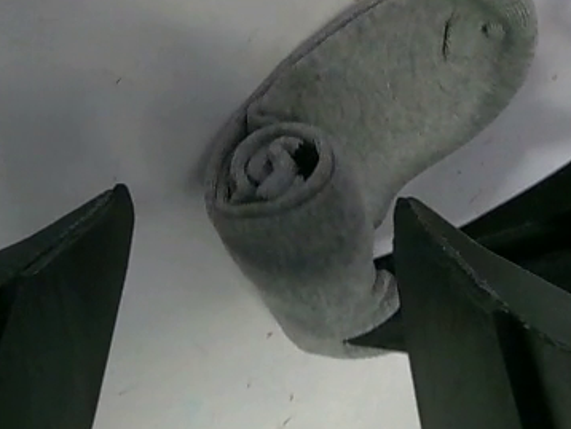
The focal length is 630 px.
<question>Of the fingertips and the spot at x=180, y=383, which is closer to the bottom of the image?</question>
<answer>The spot at x=180, y=383 is closer to the bottom edge than the fingertips.</answer>
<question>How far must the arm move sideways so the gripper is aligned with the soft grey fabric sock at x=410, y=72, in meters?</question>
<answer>Around 0.045 m right.</answer>
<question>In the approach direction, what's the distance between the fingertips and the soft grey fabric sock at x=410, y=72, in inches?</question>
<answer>It's 2.5 in.</answer>
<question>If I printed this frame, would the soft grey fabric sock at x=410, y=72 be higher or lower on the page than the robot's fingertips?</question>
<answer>The soft grey fabric sock at x=410, y=72 is higher in the frame.</answer>
